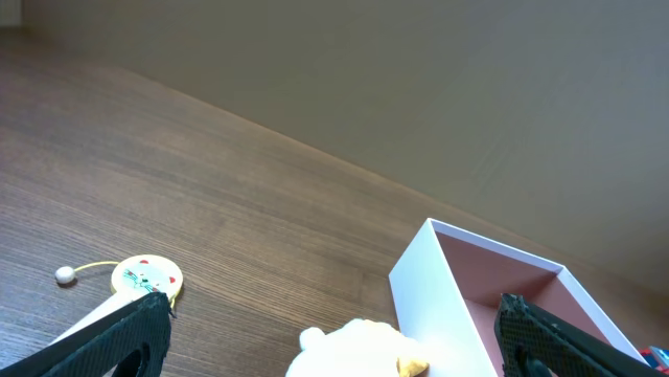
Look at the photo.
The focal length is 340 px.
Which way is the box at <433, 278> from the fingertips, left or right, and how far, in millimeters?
right 89 mm

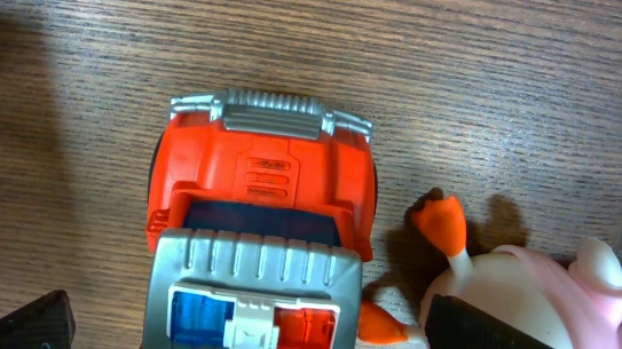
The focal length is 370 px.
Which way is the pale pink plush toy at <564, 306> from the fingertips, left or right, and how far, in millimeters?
right 86 mm

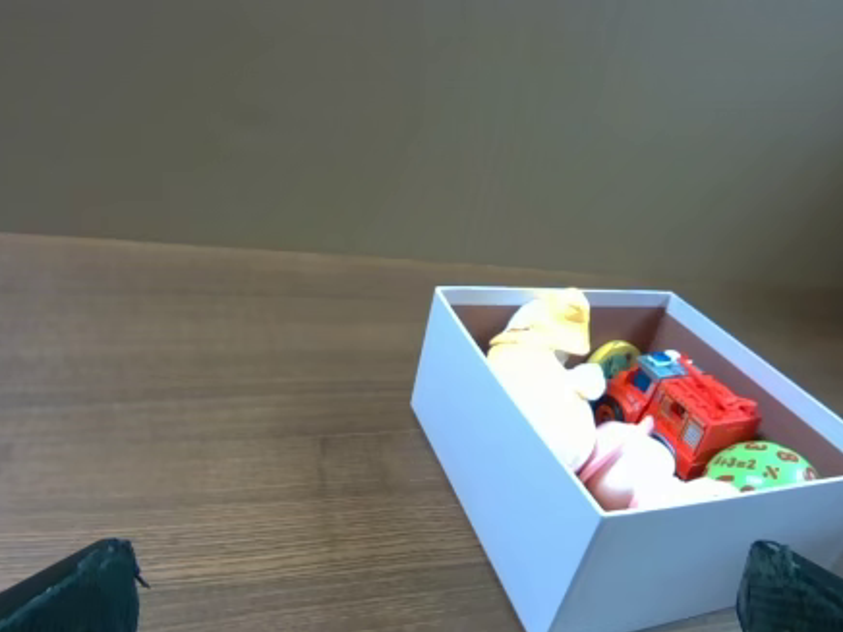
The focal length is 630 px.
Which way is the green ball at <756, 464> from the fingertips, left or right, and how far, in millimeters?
right 168 mm

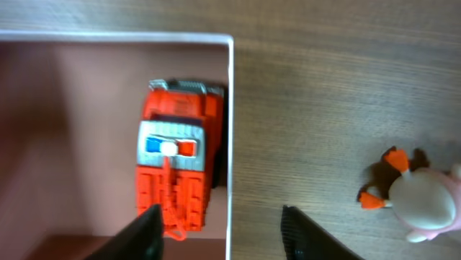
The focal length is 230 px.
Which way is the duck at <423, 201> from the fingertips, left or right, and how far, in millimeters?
right 159 mm

